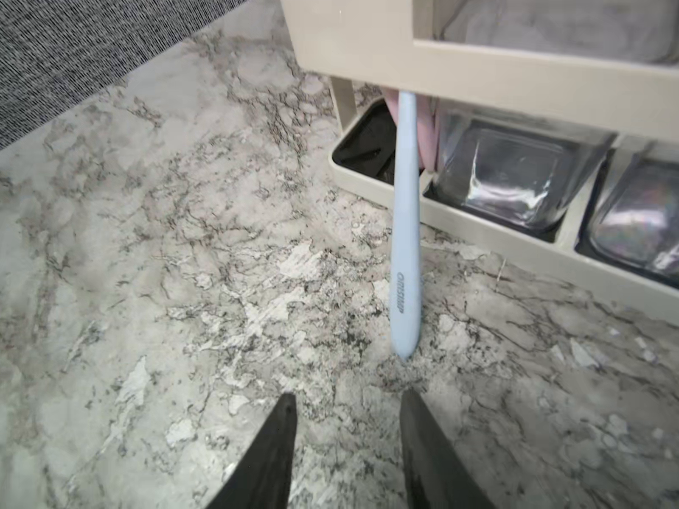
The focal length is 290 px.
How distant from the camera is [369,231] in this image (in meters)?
0.187

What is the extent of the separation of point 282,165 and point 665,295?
239 millimetres

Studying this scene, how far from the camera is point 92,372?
0.182m

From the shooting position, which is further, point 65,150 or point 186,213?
point 65,150

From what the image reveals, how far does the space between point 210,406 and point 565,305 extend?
188 millimetres

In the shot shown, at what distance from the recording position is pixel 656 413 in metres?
0.111

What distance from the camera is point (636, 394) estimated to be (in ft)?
0.378

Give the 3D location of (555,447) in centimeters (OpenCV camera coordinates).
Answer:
(8.7, 7.3, 11.4)

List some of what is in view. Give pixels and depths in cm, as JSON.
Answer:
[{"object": "pale blue toothbrush", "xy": [405, 247], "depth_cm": 12.5}, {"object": "toothbrush holder", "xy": [524, 74], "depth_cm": 8.3}]

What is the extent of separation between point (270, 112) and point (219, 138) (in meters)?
0.056

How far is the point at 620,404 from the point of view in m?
0.115

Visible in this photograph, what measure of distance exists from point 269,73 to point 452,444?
367mm

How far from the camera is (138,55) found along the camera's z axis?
449 millimetres

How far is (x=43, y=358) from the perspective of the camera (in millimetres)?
197

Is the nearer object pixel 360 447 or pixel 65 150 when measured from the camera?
pixel 360 447

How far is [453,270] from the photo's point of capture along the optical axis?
0.523 ft

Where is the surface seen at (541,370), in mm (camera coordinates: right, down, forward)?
(92, 49, 127)

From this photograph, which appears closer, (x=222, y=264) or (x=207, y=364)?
(x=207, y=364)
